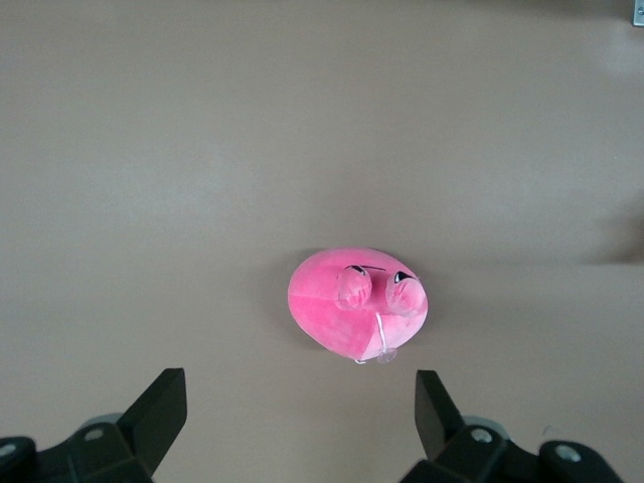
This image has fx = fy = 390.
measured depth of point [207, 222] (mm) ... 595
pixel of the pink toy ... [357, 301]
